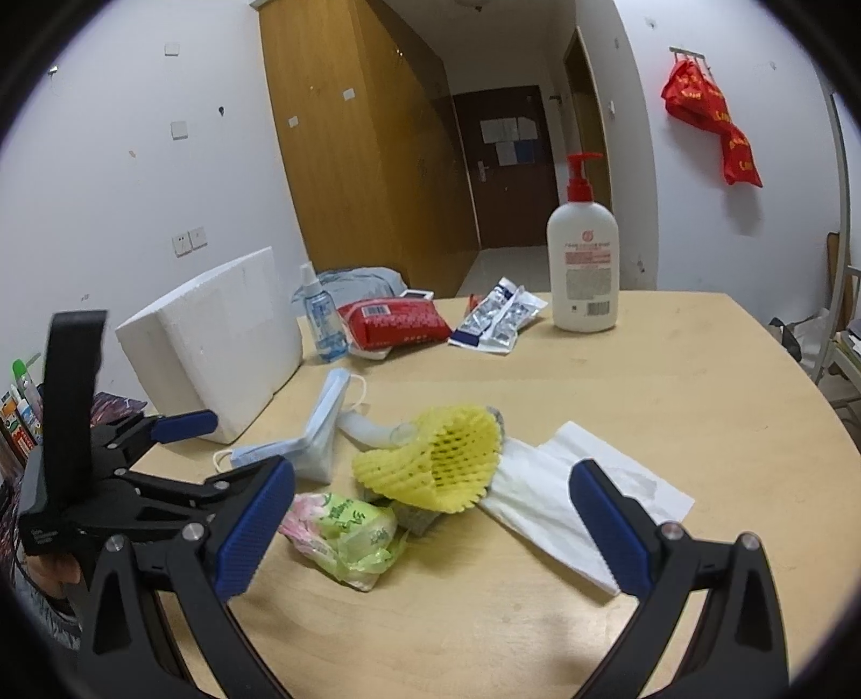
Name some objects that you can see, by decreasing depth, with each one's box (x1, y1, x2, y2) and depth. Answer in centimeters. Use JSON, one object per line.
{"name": "brown door", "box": [454, 85, 559, 248], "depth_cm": 306.9}
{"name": "wooden wardrobe", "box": [259, 0, 478, 297], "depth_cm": 126.3}
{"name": "clear blue spray bottle", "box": [301, 262, 348, 363], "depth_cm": 39.4}
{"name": "red wipes package", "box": [338, 298, 451, 351], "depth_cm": 35.7}
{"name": "white foam box", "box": [116, 248, 302, 444], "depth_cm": 29.4}
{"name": "white pump bottle", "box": [547, 153, 619, 332], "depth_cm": 29.0}
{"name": "blue face mask", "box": [213, 368, 351, 484], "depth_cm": 21.5}
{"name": "white paper napkin", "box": [479, 422, 694, 595], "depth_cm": 17.6}
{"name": "green plastic bag", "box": [279, 493, 406, 591], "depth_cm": 15.5}
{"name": "yellow foam fruit net", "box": [352, 406, 502, 513], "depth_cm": 15.3}

